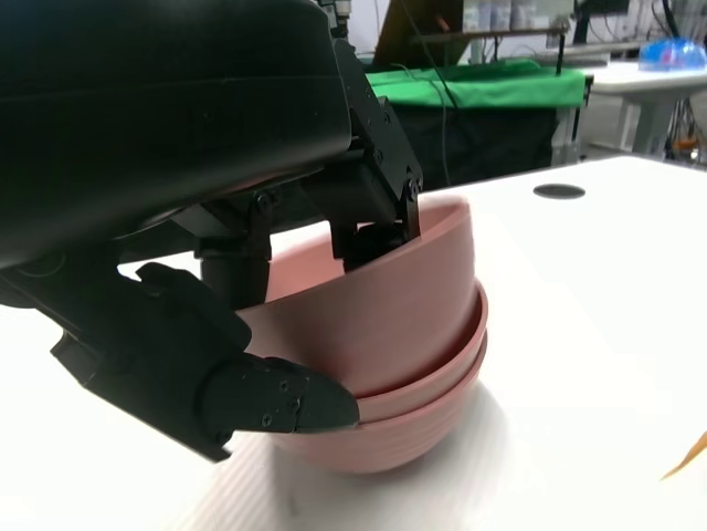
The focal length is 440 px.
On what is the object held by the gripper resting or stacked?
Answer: On other pink bowls
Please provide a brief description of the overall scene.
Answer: A black gripper reaches over a stack of pink bowls on a white table, with its fingers at the tilted uppermost bowl. Behind the table, a green cloth covers a surface, and other tables and assorted equipment are visible in a blurred indoor workspace.
The top bowl at (409, 300) from the surface at (117, 185), distance? A rough figure will do.
Answer: Just about 4 in.
In this picture, how far from the camera is the surface at (640, 127)? A rough figure will do.
Answer: 43 in or so.
From where the camera is, is the surface at (438, 337) the more distant one compared to the surface at (251, 20)? (yes/no)
Answer: Yes.
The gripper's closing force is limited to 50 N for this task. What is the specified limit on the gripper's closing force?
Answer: 50 N
Are the camera and the top bowl at (409, 300) separated by more than 10 in? (yes/no)
Answer: No.
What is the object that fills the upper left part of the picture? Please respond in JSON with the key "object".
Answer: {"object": "black robotic gripper"}
